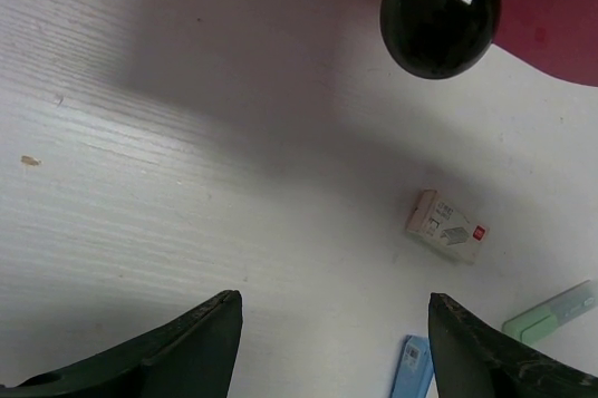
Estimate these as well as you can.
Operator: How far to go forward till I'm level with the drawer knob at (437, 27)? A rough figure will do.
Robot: Around 3 cm.
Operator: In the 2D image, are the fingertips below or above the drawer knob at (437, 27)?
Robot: Below.
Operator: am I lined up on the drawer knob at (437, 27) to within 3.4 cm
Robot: No.
